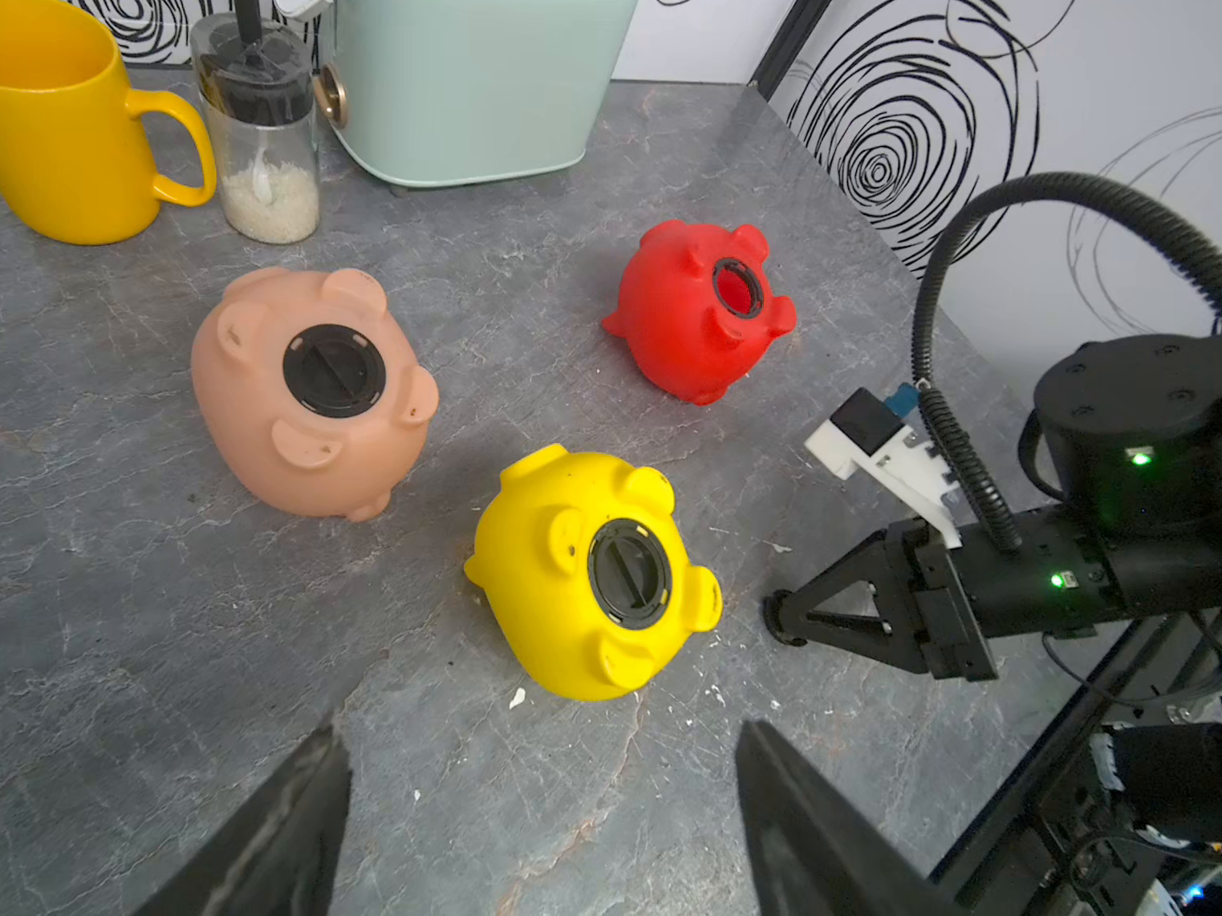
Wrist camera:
From the camera's view, the seated plug @ <627, 576> is not on which side of the black plug @ <333, 370>: left or right?
=> left
Sliding the pink pig @ <250, 429> straight sideways out of the frame, which way is the longer trip, left or right?
=> right
A rangefinder aimed at the red pig @ <675, 328> accidentally measured the seated plug @ <627, 576> instead. Is the resulting reading for the red pig @ <675, 328> too low or too high?
=> too low
For a person standing opposite the camera and facing it, which side of the black plug @ <333, 370> is the seated plug @ <627, 576> on from their point of view, left or right?
=> left
Would the black plug @ <333, 370> need a longer hook than the red pig @ <675, 328> to pull it in to the camera?
=> no
Which one would be too big for the other's tight-fitting case, the seated plug @ <627, 576> or the yellow pig @ <525, 594>?
=> the yellow pig
